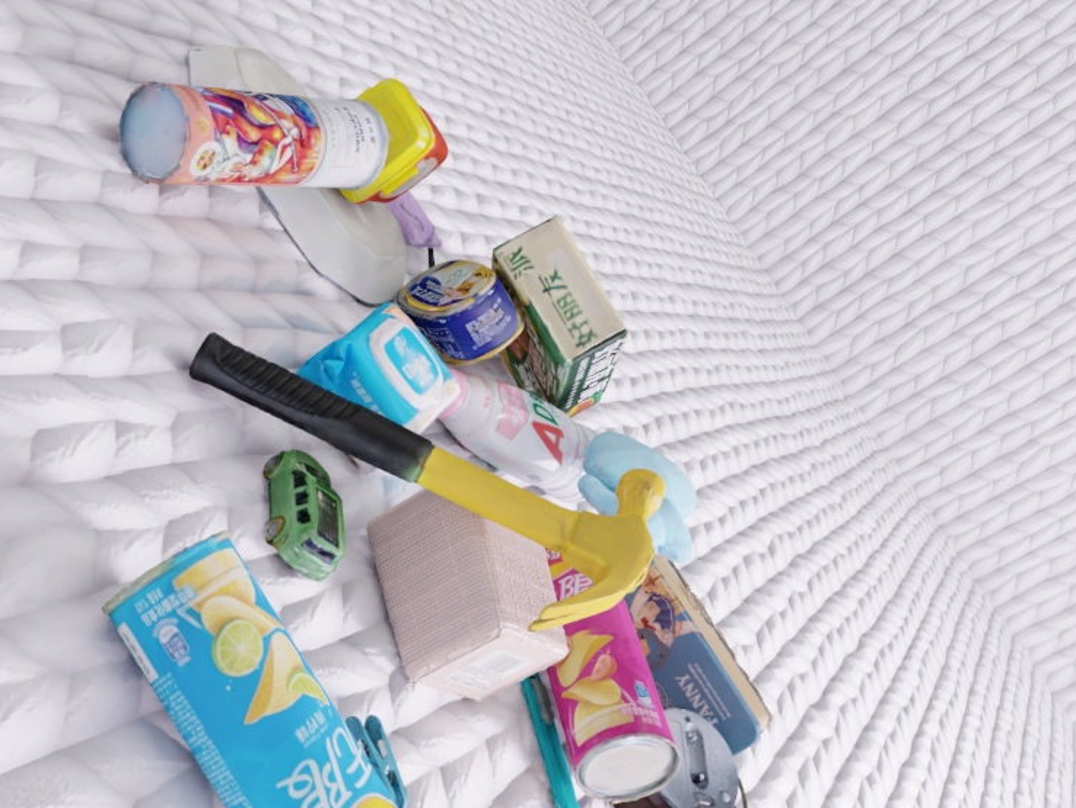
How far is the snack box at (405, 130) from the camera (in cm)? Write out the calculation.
Edge pixels: (392, 78), (392, 200)
Actual size across the line of sight ≈ 10.0 cm
Size in the image = 200 − 78 = 122 px
Focal length ≈ 1340 px
Distance = focal length × actual size ÷ size in the image = 1340 × 10.0 ÷ 122 = 109.8 cm
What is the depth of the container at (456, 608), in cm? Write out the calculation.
Edge pixels: (423, 492), (481, 699)
Actual size across the line of sight ≈ 13.6 cm
Size in the image = √((481 − 423)² + (699 − 492)²) = 215 px
Distance = focal length × actual size ÷ size in the image = 1340 × 13.6 ÷ 215 = 84.8 cm
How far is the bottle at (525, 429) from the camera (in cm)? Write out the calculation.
Edge pixels: (448, 404), (583, 472)
Actual size across the line of sight ≈ 12.3 cm
Size in the image = √((583 − 448)² + (472 − 404)²) = 151 px
Distance = focal length × actual size ÷ size in the image = 1340 × 12.3 ÷ 151 = 109.2 cm
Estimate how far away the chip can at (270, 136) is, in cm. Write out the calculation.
Edge pixels: (119, 131), (389, 138)
Actual size across the line of sight ≈ 19.6 cm
Size in the image = √((389 − 119)² + (138 − 131)²) = 270 px
Distance = focal length × actual size ÷ size in the image = 1340 × 19.6 ÷ 270 = 97.3 cm
